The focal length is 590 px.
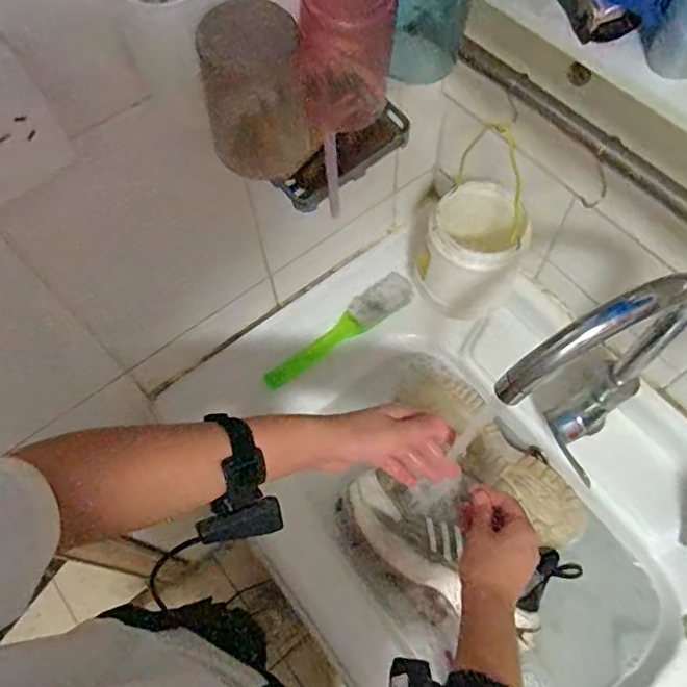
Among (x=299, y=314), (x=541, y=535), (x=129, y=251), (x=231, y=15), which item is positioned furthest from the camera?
(x=299, y=314)

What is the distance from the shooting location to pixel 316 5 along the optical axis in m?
0.356

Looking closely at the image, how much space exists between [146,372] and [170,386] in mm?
52

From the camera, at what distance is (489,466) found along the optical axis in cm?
72.8

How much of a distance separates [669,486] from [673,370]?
0.147m

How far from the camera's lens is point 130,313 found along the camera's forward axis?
615 millimetres

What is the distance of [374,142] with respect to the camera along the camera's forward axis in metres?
0.487

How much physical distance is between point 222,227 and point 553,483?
49.9 centimetres

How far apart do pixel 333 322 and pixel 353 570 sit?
12.57 inches

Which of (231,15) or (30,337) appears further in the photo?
(30,337)

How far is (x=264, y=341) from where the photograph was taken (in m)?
0.773

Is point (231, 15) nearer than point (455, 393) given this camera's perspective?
Yes

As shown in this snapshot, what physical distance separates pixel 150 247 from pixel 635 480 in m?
0.601

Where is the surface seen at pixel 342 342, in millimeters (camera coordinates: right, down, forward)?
(-1, -1, 797)

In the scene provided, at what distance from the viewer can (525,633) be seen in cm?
65.7

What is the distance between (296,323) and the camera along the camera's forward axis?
78.2 centimetres

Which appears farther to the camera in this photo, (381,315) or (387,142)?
(381,315)

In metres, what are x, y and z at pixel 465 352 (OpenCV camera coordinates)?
(0.161, 0.012, 0.774)

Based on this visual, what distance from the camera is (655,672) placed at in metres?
0.611

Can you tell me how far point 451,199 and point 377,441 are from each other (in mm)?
305

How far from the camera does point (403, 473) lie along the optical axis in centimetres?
59.1

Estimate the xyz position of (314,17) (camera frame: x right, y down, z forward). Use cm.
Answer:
(-1.7, -19.8, 35.5)

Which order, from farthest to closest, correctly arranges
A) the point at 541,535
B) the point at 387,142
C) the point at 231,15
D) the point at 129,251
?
the point at 541,535
the point at 129,251
the point at 387,142
the point at 231,15
